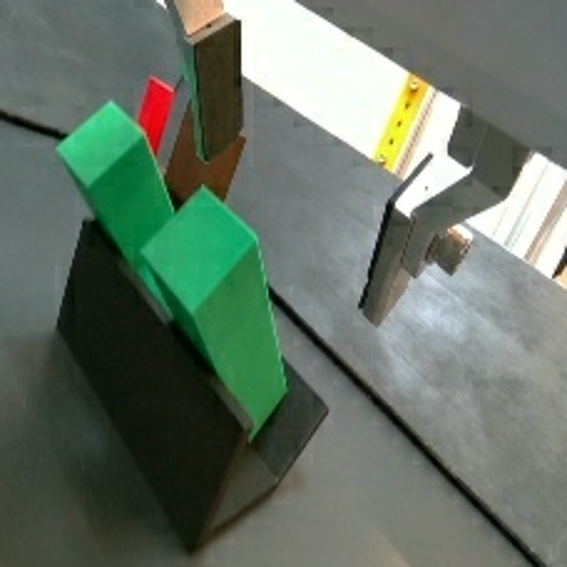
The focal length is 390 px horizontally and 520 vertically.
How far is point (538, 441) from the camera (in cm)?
31.3
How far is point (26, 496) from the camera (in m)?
0.13
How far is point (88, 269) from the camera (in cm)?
18.9
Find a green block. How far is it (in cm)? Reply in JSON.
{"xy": [205, 262], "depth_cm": 13.0}
